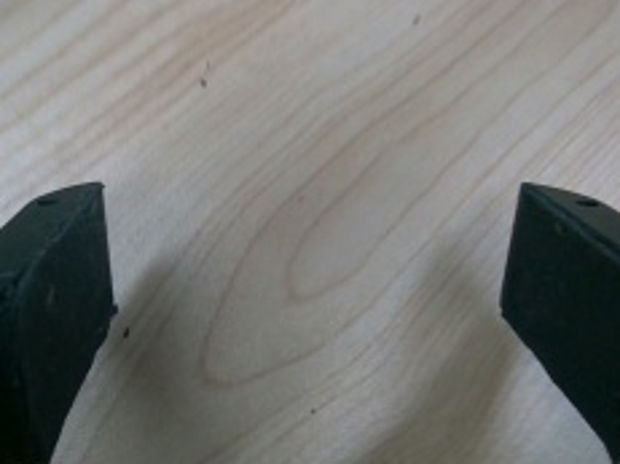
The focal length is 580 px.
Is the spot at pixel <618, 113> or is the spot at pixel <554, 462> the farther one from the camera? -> The spot at pixel <618, 113>.
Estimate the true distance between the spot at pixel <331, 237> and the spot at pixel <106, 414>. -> 53 mm.
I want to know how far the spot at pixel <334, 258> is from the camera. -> 113 mm.
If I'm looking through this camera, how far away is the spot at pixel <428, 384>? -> 106 mm.
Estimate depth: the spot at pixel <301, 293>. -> 111 mm.
